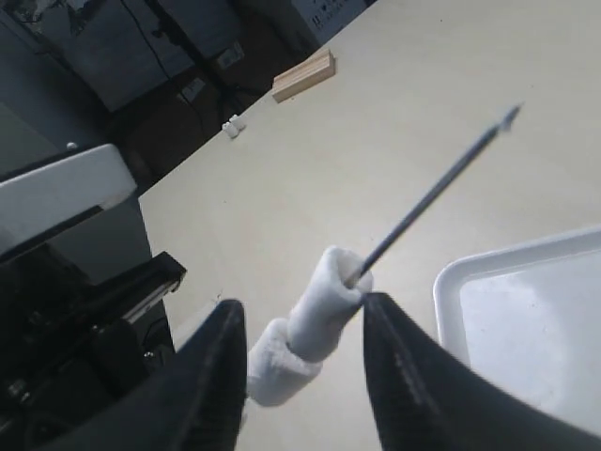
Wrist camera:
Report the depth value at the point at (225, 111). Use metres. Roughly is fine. Around 1.62 metres.
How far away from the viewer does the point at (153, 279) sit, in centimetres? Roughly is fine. Around 21 centimetres.
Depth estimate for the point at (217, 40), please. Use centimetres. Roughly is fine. Around 175 centimetres.
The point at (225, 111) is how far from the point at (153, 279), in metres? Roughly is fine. Around 1.47 metres.
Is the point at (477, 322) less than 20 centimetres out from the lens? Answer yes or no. No.
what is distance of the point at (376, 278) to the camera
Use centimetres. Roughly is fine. Around 43 centimetres.
